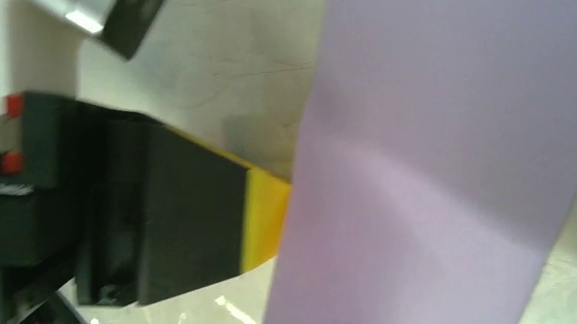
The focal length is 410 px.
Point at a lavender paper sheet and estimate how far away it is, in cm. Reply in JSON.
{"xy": [472, 73], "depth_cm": 12.4}
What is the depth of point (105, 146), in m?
0.133
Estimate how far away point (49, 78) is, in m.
0.130
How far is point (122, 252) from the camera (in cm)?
13.4
